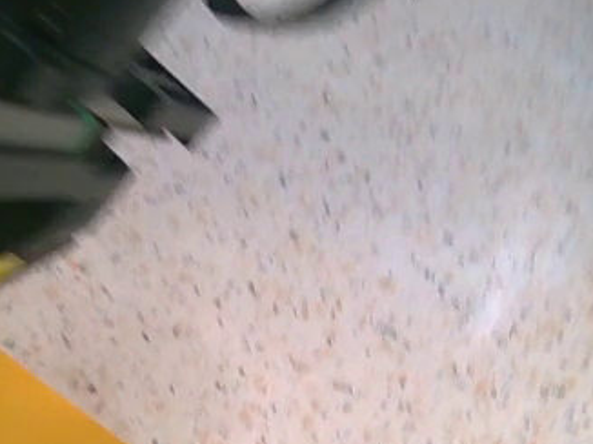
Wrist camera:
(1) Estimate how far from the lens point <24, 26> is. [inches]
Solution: 4 in
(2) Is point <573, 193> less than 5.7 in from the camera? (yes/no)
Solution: no
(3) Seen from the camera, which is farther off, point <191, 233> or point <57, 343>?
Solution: point <191, 233>
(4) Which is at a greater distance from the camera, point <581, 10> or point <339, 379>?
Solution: point <581, 10>
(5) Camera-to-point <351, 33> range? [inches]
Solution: 12 in
